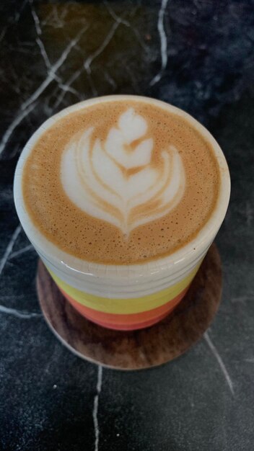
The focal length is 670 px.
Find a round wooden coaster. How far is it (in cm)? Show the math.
Location: (142, 339)
Opposite edges: (54, 332), (216, 310)
Apparent size = √((216 − 54)² + (332 − 310)²) = 163 px
Actual size ≈ 8.5 cm
Depth = focal length × actual size / apparent size = 670 × 8.5 / 163 = 34.9 cm
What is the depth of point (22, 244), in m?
0.398
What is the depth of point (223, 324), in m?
0.367
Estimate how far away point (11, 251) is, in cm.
39.5
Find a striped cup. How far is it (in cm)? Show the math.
Location: (124, 282)
Opposite edges: (44, 262), (206, 251)
Apparent size = √((206 − 44)² + (262 − 251)²) = 162 px
Actual size ≈ 7.2 cm
Depth = focal length × actual size / apparent size = 670 × 7.2 / 162 = 29.8 cm
